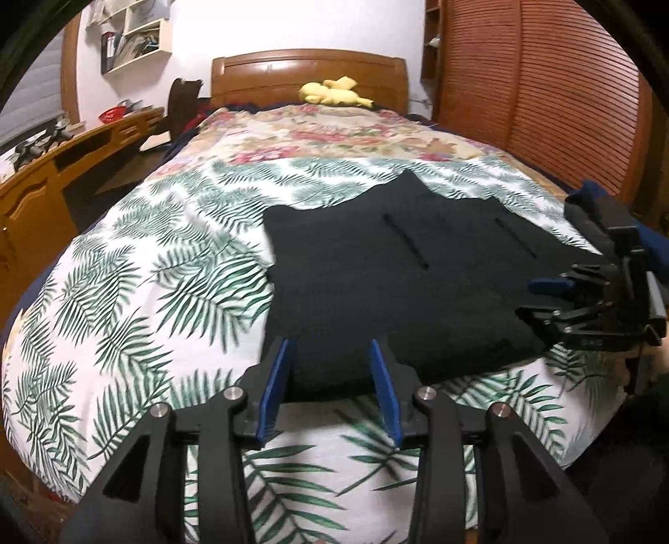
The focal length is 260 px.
Which has more distance from the camera: the spot at pixel (436, 454) or the leaf-print bedspread at (137, 293)?
leaf-print bedspread at (137, 293)

Which has more distance from the camera: the spot at pixel (320, 300) or the spot at pixel (163, 95)?
spot at pixel (163, 95)

Which has more distance from the camera: the spot at pixel (357, 325) or the spot at pixel (304, 440)?
spot at pixel (357, 325)

